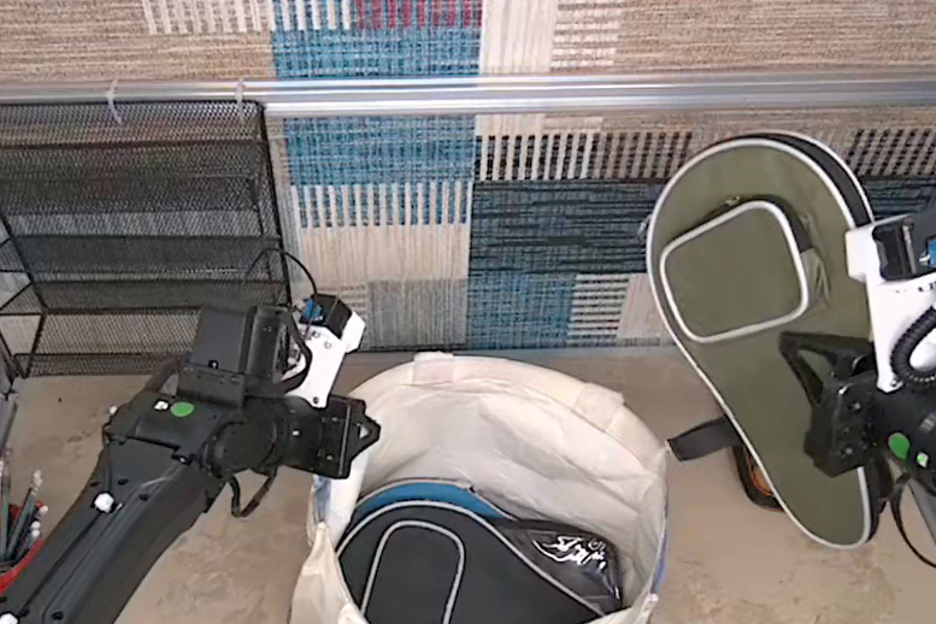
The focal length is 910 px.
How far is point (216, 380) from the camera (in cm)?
65.3
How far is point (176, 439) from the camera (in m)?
0.594
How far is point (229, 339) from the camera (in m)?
0.652
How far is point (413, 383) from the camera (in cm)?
84.5
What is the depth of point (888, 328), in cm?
50.4
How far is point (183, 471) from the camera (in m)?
0.579
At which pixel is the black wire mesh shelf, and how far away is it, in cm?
(147, 223), 111.7 cm
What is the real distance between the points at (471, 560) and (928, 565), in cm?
43.1
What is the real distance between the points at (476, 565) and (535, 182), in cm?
47.8
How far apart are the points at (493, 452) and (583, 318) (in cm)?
39.3
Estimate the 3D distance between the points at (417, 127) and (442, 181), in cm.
7.7
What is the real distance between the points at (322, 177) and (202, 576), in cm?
47.8
